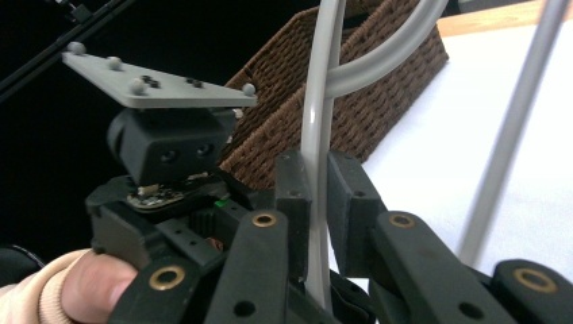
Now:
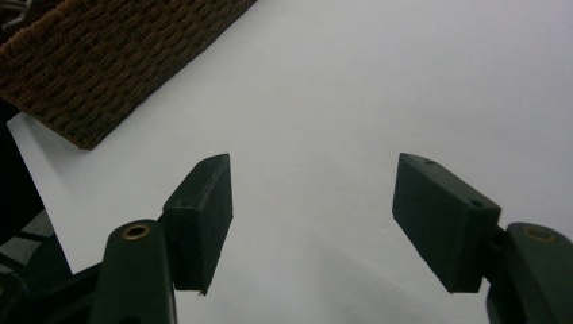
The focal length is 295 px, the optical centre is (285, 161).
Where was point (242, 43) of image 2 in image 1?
[416, 153]
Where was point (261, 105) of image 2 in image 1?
[484, 247]
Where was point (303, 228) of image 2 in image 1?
out of view
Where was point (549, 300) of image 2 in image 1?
on the gripper
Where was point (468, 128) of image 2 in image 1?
out of view
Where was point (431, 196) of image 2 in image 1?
on the gripper
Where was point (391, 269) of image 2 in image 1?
out of view
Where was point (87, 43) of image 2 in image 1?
[263, 172]
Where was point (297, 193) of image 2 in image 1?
out of view
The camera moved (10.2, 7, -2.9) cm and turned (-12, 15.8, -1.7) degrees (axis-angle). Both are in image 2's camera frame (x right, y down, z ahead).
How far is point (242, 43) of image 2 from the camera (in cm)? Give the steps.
In image 1: (416, 153)
Lens distortion: small
With the camera's turn undone = (416, 153) rotated by (12, -15.8, 1.7) degrees = (330, 95)
Parallax in x = 330 - 242 = 88 px
Pixels from centre = 330 - 285 = 45 px
Depth = (focal length * move right - pixels from centre * move ahead) / parallax = (295 * 10.2 - 45 * (-2.9)) / 88 = (3009 - (-130.5)) / 88 = 3139.5 / 88 = 35.7 cm
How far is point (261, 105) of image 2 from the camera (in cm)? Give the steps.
In image 1: (484, 247)
Lens distortion: small
With the camera's turn undone = (484, 247) rotated by (12, -15.8, 1.7) degrees = (376, 180)
Parallax in x = 376 - 261 = 115 px
Pixels from centre = 376 - 285 = 91 px
Depth = (focal length * move right - pixels from centre * move ahead) / parallax = (295 * 10.2 - 91 * (-2.9)) / 115 = (3009 - (-263.9)) / 115 = 3272.9 / 115 = 28.5 cm
